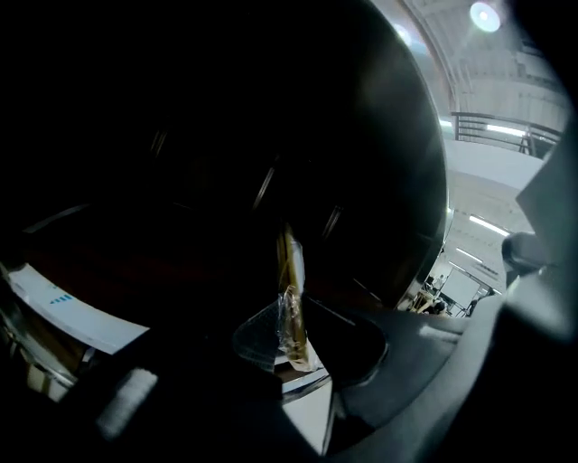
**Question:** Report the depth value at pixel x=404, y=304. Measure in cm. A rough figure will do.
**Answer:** 30 cm

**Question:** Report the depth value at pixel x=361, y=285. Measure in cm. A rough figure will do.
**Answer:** 43 cm

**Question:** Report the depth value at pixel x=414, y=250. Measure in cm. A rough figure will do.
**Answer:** 32 cm

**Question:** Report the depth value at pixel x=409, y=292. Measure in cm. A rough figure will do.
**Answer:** 30 cm

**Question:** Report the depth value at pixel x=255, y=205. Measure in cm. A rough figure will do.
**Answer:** 45 cm

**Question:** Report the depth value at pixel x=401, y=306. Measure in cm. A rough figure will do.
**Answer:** 31 cm

